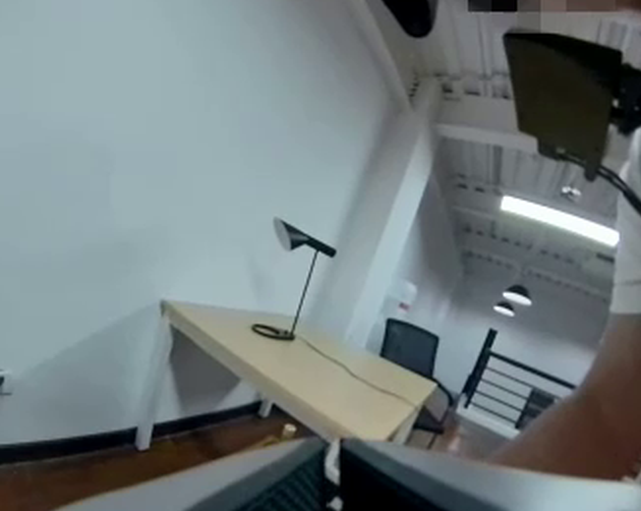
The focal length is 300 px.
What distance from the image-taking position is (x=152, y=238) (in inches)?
39.28

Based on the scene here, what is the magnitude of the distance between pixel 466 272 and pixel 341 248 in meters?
4.002

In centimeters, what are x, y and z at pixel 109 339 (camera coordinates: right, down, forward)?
(-78.7, 29.4, 92.3)

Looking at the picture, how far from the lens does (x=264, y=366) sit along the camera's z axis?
812 mm

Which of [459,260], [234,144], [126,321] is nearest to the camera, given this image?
[126,321]

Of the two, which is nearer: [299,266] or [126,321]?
[126,321]

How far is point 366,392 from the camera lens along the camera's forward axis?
900mm

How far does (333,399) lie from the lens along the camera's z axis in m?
0.749

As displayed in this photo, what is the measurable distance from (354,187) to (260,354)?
1423 millimetres

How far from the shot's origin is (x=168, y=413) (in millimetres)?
1190

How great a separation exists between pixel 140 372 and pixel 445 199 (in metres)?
3.924

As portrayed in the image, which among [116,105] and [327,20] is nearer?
[116,105]

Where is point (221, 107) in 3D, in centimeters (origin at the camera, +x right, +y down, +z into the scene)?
(-38.1, -59.1, 108.6)

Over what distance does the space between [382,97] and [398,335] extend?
1689mm

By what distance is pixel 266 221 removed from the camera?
1444 mm

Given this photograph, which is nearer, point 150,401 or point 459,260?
point 150,401

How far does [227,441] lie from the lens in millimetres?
1367

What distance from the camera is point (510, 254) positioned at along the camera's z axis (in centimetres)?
466.2

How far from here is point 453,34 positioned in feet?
5.664

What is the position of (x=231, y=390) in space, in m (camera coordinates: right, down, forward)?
(-0.505, 0.754, 1.513)

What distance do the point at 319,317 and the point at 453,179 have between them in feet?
9.453

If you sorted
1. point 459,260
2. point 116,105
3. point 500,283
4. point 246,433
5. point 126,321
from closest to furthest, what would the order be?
point 116,105 < point 126,321 < point 246,433 < point 500,283 < point 459,260

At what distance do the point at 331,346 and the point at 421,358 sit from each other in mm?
980
